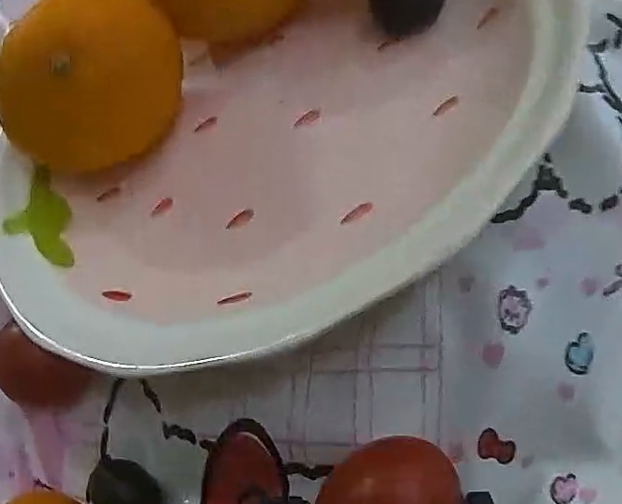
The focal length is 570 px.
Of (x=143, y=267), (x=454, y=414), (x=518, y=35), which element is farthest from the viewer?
(x=143, y=267)

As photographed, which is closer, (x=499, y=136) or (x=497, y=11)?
(x=499, y=136)

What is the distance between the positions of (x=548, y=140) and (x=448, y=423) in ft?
0.216

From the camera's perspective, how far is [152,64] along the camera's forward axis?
6.56 inches

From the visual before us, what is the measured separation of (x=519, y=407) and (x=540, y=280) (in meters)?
0.029

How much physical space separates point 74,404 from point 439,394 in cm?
11.5

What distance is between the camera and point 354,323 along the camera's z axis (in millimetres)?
137

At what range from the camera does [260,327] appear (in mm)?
123

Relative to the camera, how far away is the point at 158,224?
0.177m

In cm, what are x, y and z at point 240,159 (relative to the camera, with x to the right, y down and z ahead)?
(-2.2, -2.9, 17.6)

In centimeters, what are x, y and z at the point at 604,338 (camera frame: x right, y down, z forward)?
(6.3, 1.7, 11.0)

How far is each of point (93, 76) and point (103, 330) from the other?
0.242ft

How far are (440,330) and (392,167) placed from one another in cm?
4.9

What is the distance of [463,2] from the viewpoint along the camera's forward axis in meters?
0.163

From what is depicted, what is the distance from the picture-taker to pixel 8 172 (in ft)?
0.615

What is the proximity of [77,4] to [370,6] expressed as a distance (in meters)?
0.091

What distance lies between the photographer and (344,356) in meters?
0.136

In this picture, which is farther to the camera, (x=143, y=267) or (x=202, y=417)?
(x=143, y=267)

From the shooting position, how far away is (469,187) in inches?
4.77

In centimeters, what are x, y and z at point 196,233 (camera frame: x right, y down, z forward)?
(-3.4, -0.6, 17.0)

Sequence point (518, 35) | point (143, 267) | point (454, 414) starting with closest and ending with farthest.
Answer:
point (454, 414), point (518, 35), point (143, 267)

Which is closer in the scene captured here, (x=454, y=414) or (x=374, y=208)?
(x=454, y=414)

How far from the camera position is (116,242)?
0.177m
